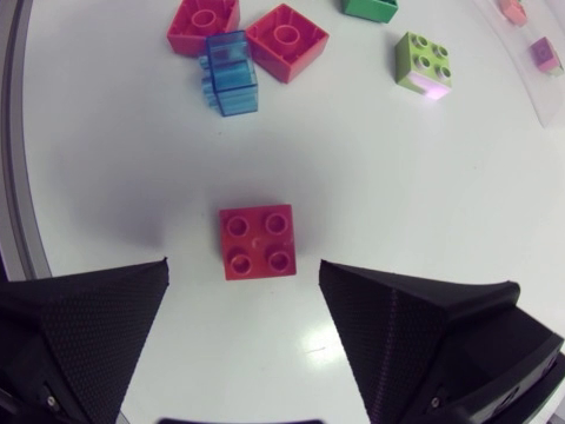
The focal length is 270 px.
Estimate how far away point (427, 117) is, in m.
0.133
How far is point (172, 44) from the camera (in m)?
0.123
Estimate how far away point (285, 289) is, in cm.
13.2
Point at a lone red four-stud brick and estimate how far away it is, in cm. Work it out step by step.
Location: (258, 240)
Endpoints: (220, 245), (293, 239)
Size in the image = √((293 - 220)² + (245 - 239)²) = 73 px
Real size ≈ 3.2 cm
Distance = focal length × real size / size in the image = 270 × 3.2 / 73 = 11.8 cm
